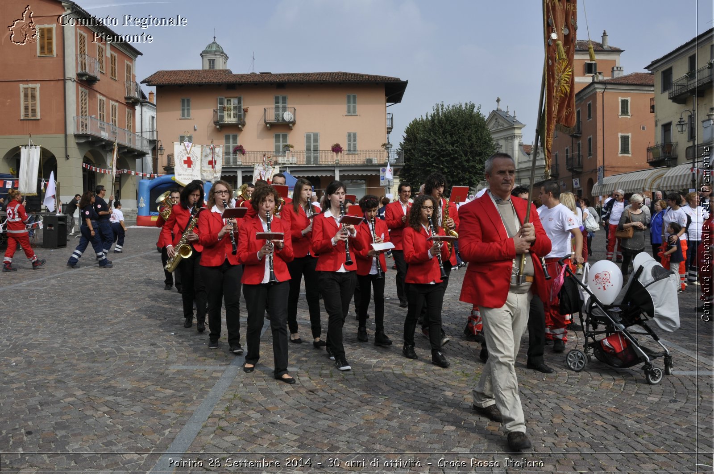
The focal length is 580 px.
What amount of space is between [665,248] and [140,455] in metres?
9.96

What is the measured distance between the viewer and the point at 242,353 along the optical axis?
639 centimetres

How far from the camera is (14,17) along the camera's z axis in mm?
31531

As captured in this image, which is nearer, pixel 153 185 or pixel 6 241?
pixel 6 241

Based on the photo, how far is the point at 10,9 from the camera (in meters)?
31.2

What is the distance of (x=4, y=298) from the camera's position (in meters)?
9.67

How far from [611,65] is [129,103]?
47.9 meters

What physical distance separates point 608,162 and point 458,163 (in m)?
14.0

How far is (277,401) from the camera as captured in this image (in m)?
4.84

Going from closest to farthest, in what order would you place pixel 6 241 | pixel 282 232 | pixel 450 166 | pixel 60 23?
pixel 282 232 < pixel 6 241 < pixel 60 23 < pixel 450 166

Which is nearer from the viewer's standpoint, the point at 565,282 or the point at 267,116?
the point at 565,282

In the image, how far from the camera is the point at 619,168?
1969 inches

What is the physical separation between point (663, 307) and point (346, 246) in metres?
3.06

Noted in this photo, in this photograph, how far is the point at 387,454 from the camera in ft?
12.4

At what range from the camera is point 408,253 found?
615 cm

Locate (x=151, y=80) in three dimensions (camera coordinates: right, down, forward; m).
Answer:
(-17.60, -13.38, 49.44)

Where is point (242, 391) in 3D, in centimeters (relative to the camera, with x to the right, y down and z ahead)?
(-101, 136, 509)

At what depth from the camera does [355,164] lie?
48250 millimetres

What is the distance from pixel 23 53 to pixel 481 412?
36964 millimetres

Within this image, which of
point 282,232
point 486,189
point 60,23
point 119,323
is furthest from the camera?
point 60,23

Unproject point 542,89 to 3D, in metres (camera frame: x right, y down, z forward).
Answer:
(1.30, -1.03, 4.05)

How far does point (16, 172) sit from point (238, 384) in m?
35.4

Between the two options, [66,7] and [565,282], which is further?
[66,7]
